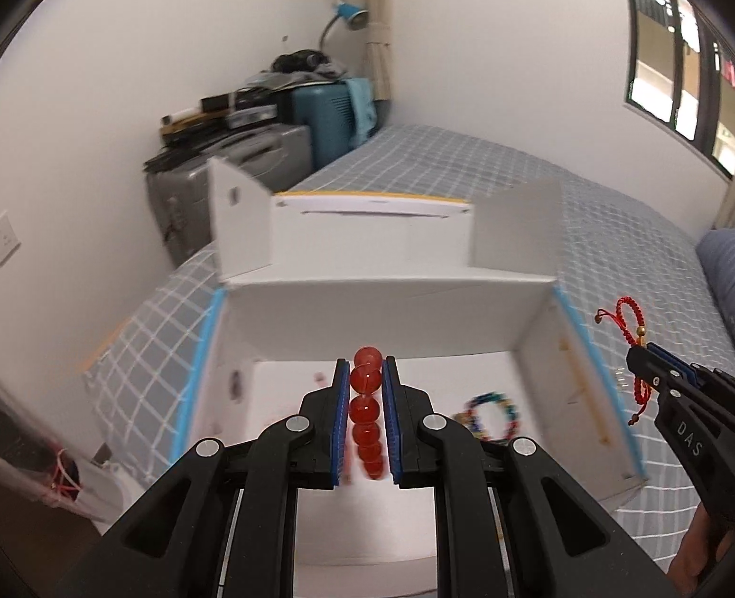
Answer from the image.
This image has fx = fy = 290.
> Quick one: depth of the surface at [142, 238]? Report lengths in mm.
631mm.
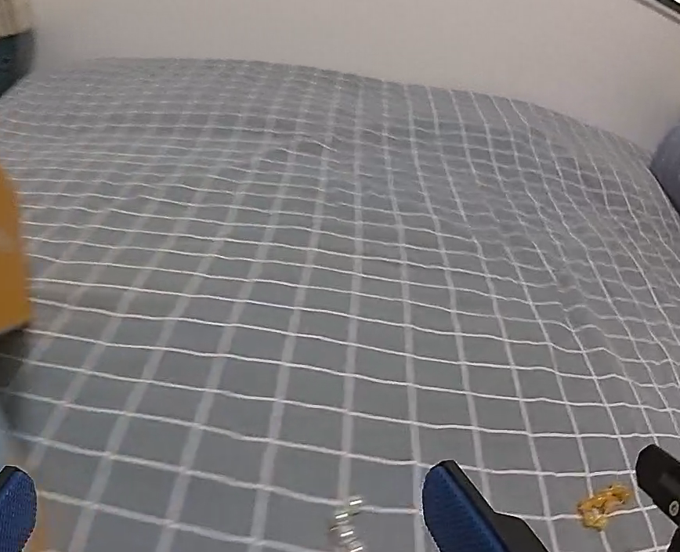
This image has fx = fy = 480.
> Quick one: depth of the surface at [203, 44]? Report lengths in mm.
973mm.
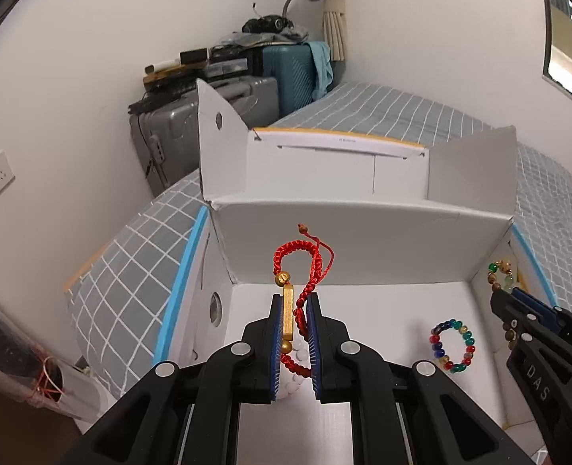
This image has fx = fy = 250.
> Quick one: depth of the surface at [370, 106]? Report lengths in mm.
827mm.
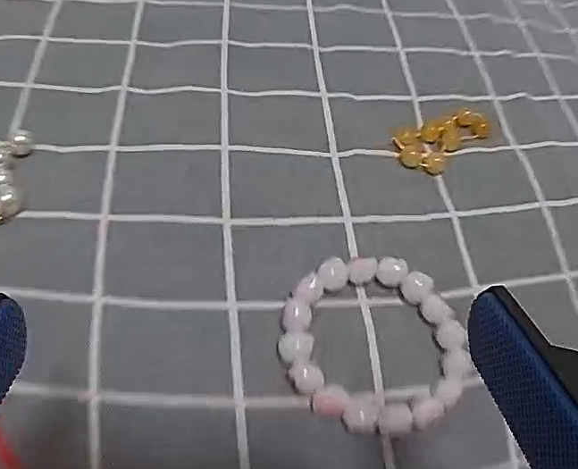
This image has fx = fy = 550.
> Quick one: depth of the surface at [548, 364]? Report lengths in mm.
87mm.
